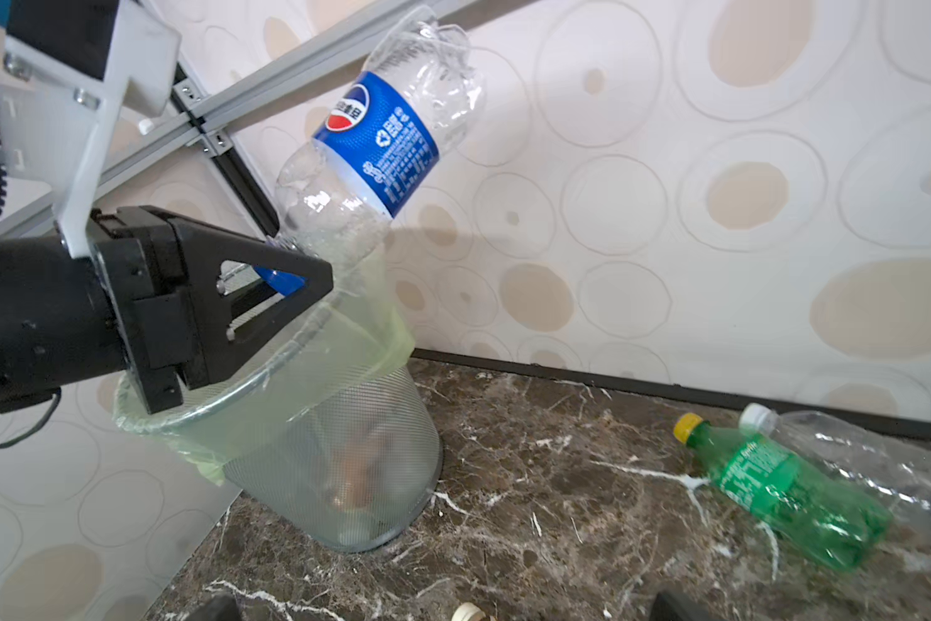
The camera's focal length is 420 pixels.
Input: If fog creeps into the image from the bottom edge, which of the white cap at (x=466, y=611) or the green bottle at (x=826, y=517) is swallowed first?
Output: the white cap
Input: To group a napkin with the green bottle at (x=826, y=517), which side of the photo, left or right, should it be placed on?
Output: right
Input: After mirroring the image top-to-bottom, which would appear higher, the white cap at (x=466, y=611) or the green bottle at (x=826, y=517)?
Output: the white cap
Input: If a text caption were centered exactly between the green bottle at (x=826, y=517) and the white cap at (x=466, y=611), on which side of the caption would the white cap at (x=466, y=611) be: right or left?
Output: left
